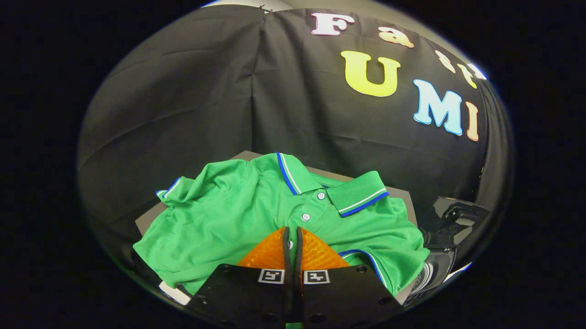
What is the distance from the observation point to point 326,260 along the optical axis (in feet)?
0.271

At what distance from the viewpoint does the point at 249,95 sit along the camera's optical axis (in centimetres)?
63.8

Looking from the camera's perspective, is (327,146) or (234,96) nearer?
(234,96)

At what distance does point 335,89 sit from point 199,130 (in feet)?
2.212

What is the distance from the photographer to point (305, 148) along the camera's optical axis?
816 millimetres

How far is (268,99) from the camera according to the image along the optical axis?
676 millimetres

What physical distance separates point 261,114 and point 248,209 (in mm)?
669

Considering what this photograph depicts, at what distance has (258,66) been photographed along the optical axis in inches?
22.62

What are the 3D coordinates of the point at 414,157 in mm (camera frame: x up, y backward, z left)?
(82, -612, -630)

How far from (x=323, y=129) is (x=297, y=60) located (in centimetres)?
45.9

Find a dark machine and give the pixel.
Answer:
(451, 224)

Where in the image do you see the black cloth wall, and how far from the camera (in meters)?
(206, 91), 0.473 meters

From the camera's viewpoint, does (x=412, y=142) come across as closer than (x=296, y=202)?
No

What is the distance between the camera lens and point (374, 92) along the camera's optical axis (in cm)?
56.9

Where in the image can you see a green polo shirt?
(256,219)

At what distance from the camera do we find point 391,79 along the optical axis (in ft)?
1.636

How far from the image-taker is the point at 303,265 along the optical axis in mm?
78

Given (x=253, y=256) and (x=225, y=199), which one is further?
(x=225, y=199)

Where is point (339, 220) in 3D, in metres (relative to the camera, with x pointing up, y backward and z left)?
(-0.072, -0.177, -0.055)

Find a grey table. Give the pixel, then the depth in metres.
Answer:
[405, 194], 0.246 metres

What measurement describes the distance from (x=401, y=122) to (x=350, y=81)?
0.348 metres
